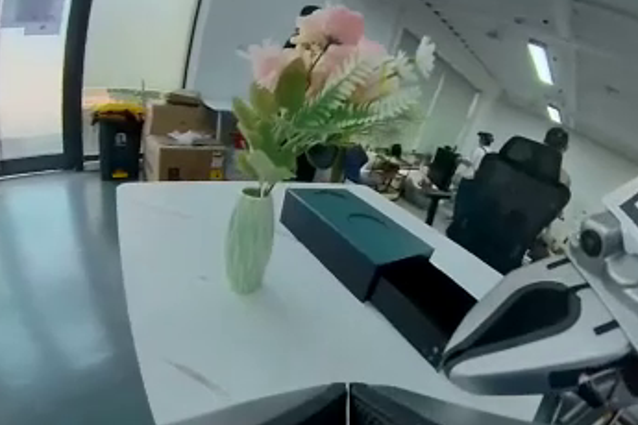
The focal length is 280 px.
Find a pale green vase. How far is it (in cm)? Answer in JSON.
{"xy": [248, 241], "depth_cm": 29.2}
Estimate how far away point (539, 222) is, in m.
1.259
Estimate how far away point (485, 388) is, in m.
0.142
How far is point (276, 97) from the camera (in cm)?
22.2
